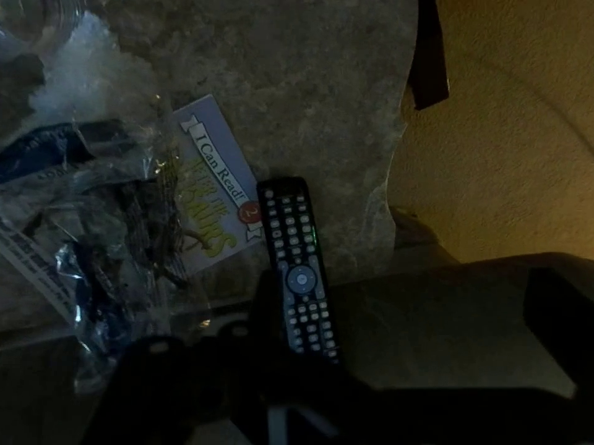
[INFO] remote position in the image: [294, 247]
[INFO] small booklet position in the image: [211, 186]
